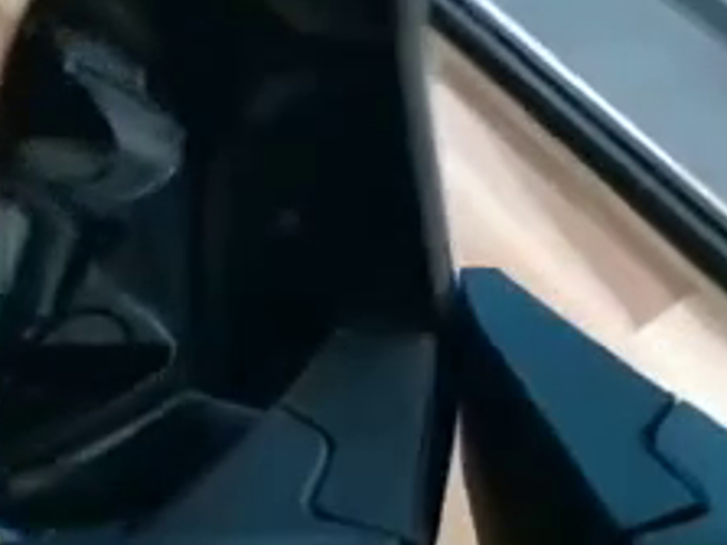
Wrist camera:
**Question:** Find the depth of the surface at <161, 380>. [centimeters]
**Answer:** 14.2 cm

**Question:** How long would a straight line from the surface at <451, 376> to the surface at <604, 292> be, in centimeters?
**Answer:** 39.8 cm

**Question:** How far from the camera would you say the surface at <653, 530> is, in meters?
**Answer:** 0.063 m

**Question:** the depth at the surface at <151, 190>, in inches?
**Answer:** 5.4 in

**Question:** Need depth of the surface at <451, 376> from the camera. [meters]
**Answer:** 0.105 m

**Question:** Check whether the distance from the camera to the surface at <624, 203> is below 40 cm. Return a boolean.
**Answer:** False

